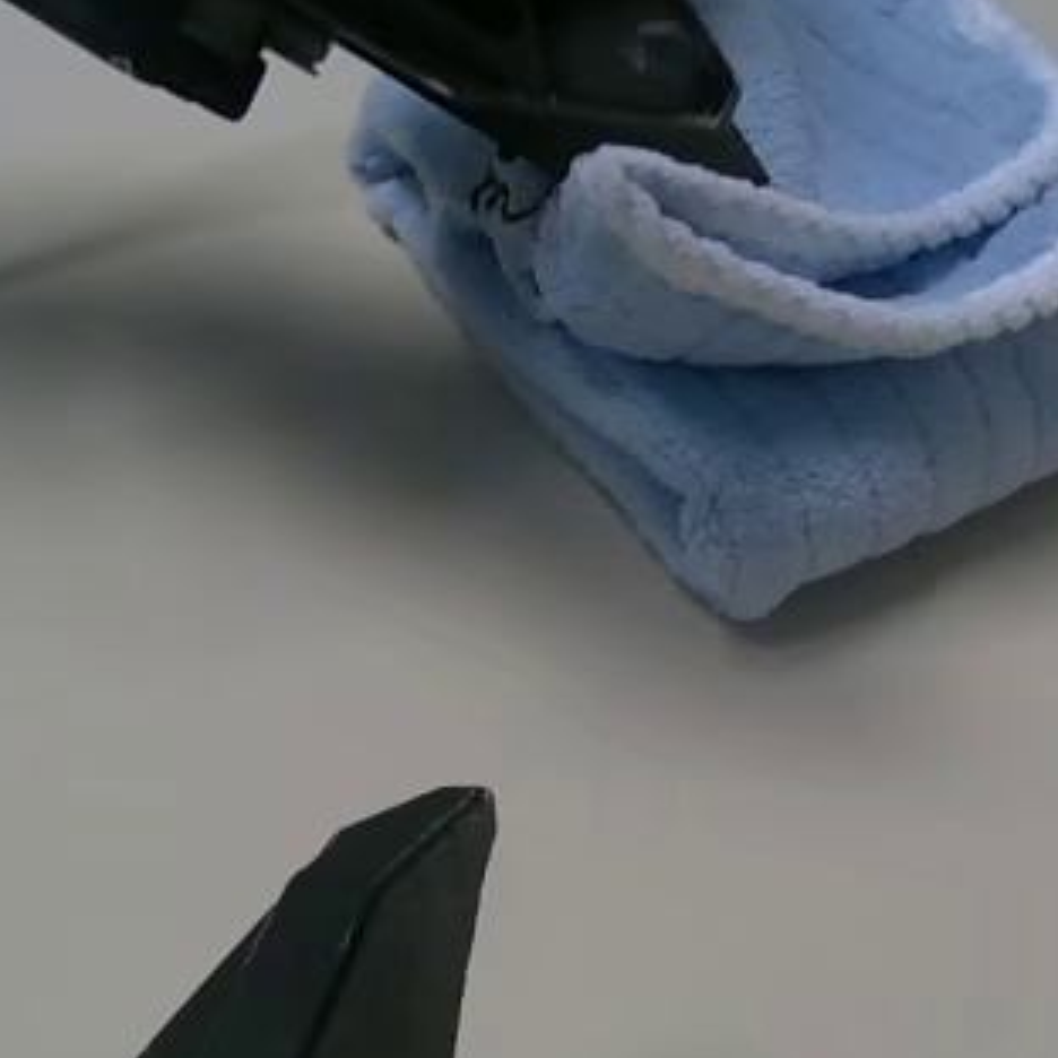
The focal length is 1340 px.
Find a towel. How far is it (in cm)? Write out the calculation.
Position in the image: (812, 367)
Endpoints: (545, 420), (1027, 34)
Size in the image = sqrt((1027 - 545)^2 + (420 - 34)^2) = 618 px
Physical size: about 11.1 cm
Depth = focal length * physical size / size in the image = 1340 * 11.1 / 618 = 24.1 cm
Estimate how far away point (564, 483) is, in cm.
26.4
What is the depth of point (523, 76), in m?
0.197
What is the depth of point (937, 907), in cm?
21.1
